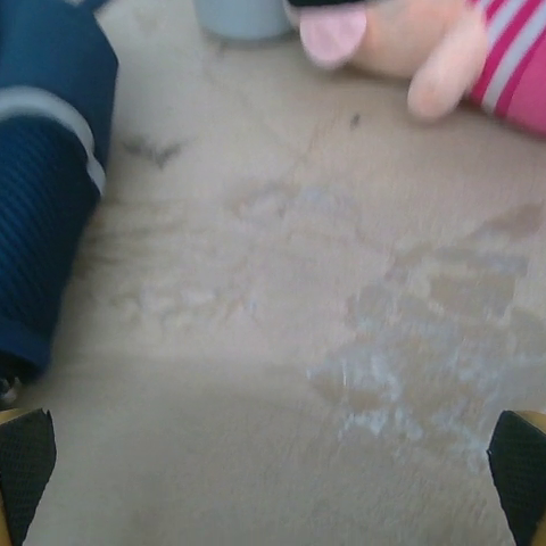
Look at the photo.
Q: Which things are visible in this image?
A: The image shows a dark blue fabric item with a pale band, a pink-striped plush toy, the base of a pale grey-blue object, a stained beige surface and two dark gripper tips.
Q: The plush toy at pixel (542,63), relative to the gripper: left side or right side?
A: right
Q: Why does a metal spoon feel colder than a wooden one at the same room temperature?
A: Metal conducts heat away from the skin more quickly than wood does.
Q: how much further forward from the jaw tips to the plush toy at pixel (542,63)
(Unit: mm) Number only.
A: 115
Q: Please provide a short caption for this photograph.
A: Plush toy and blue item on a worn surface
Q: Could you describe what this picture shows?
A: A gripper is positioned above a worn, stained beige surface, with a dark blue fabric item at the left and a plush toy in pink stripes at the upper right.
